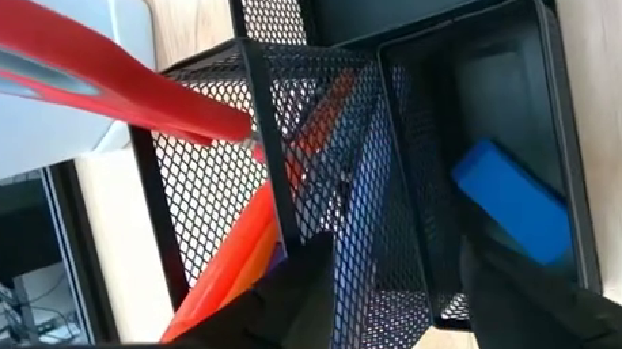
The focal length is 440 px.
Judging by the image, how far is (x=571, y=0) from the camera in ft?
0.454

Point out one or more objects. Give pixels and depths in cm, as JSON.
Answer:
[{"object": "blue rectangular block", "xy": [511, 203], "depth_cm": 15.4}, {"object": "red-handled scissors", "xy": [93, 63], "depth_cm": 8.4}, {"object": "orange pen", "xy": [234, 265], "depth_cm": 12.9}]

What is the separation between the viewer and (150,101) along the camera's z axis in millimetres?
99

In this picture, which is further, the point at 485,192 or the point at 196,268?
the point at 485,192

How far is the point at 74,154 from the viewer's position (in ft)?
0.975

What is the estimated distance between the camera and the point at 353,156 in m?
0.133

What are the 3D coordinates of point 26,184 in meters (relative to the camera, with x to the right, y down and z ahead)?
(-1.227, 0.041, 2.019)

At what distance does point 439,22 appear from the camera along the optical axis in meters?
0.121

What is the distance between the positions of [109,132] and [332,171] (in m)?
0.222

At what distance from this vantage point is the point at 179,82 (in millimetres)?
114

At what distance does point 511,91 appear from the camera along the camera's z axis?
153 millimetres

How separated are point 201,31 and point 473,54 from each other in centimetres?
16.3

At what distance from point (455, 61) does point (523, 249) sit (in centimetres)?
7.6

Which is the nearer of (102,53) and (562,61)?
(102,53)

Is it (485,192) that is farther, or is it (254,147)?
(485,192)

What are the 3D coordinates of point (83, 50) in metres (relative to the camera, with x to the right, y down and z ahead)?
(-0.040, -0.022, 0.082)

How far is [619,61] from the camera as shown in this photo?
0.133 meters

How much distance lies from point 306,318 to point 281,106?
53 mm
